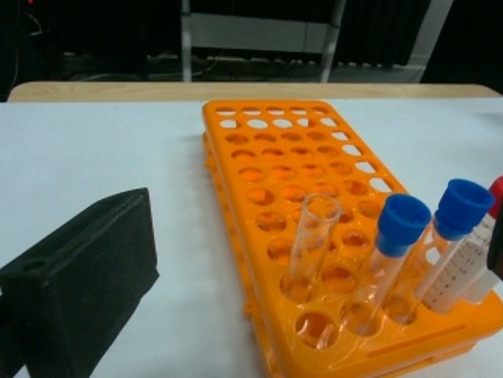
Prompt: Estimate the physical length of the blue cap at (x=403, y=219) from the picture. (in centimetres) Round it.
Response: 2 cm

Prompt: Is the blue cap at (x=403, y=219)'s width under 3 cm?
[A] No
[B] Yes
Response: B

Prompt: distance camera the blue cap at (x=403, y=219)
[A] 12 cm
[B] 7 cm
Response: A

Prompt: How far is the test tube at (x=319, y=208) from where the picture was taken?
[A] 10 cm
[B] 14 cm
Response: B

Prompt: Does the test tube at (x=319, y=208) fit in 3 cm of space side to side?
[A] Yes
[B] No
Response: A

